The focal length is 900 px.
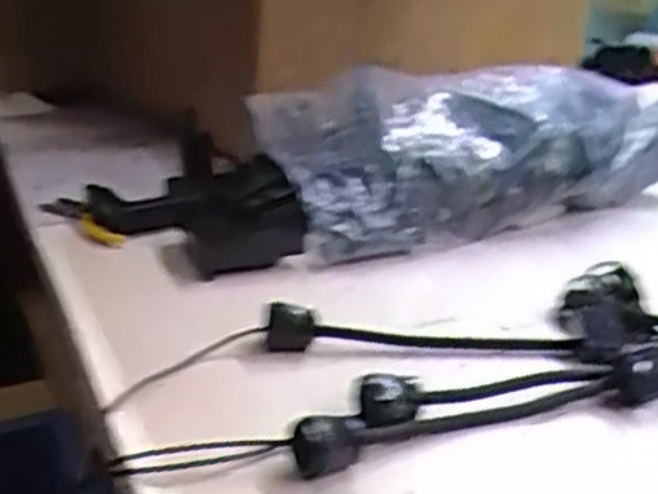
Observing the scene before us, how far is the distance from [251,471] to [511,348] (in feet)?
0.65

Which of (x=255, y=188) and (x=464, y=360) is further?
(x=255, y=188)

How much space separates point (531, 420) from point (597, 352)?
0.07m

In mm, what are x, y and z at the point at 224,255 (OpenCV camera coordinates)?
(-87, 7, 747)

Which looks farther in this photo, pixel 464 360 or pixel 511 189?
pixel 511 189

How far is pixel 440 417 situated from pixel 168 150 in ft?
1.89

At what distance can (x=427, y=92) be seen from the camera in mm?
771

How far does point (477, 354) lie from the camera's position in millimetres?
553

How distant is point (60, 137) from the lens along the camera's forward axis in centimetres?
100.0

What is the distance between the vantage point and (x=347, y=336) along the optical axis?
1.844 ft

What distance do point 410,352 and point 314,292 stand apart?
0.415 ft

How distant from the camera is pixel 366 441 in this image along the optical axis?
17.85 inches

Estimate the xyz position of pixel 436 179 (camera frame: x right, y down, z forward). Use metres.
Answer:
(0.085, -0.054, 0.715)

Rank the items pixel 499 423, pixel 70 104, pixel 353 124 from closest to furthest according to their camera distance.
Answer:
pixel 499 423
pixel 353 124
pixel 70 104

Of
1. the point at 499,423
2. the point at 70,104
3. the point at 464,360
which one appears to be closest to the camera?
the point at 499,423

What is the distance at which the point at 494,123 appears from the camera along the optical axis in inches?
28.77

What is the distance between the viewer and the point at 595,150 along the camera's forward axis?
75.0 cm

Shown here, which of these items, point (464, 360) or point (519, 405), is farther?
point (464, 360)

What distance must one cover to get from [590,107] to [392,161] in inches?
8.04

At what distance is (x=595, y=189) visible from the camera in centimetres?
76.2

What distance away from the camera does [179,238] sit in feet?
2.35

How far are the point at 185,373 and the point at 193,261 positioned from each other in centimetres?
22.2

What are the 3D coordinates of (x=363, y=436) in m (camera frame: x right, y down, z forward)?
(0.017, 0.095, 0.453)
